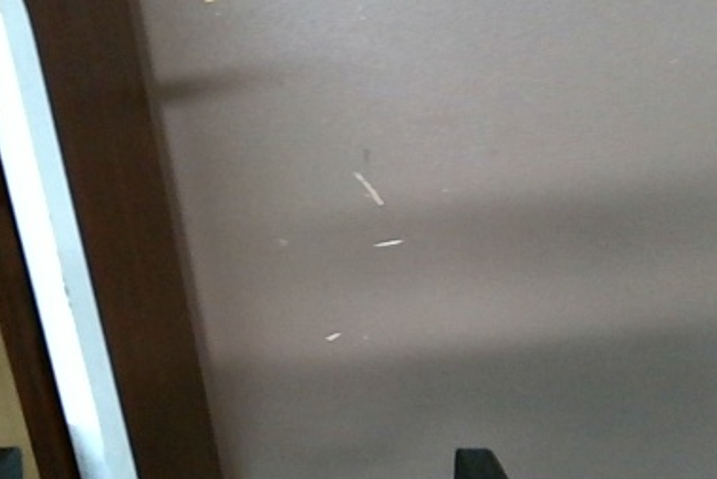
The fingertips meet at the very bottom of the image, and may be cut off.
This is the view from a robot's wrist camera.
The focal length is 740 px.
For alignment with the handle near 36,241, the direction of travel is left.
